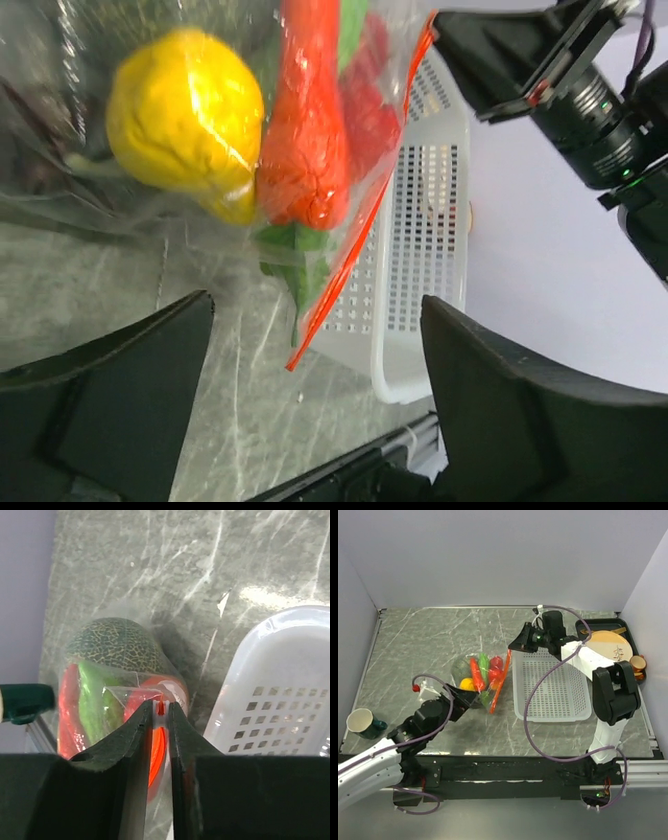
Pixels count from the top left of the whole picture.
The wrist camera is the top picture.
If the jaws kept going straight ahead, would they pass within 0.05 m of the carrot at x=308, y=125?

Yep.

how far do the fingers have to go forward to get to the carrot at x=308, y=125
Report lengths in m. Leave out the unit.

0.063

